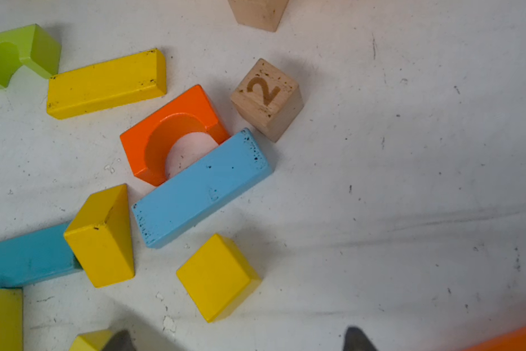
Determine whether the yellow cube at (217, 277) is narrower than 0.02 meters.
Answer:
no
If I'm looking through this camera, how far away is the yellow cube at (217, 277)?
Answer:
0.194 meters
